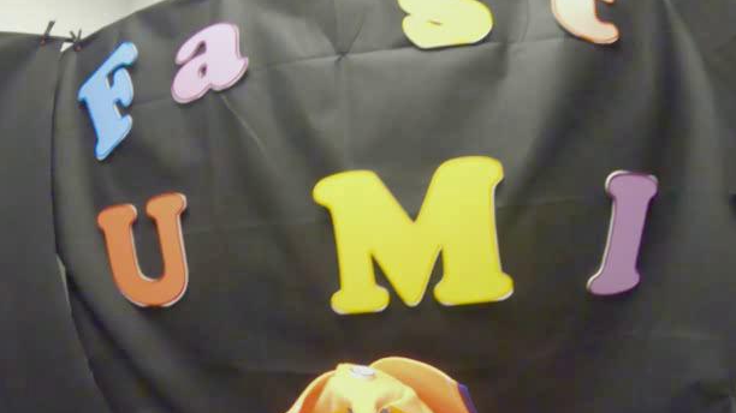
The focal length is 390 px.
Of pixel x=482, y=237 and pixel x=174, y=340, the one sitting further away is pixel x=174, y=340.
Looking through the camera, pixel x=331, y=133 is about 75cm away.
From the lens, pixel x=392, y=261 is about 71cm away.
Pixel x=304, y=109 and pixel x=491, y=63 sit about 39cm from each other.
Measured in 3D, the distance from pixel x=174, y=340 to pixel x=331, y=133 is 67cm.
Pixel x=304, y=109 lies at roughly 76cm from the camera.
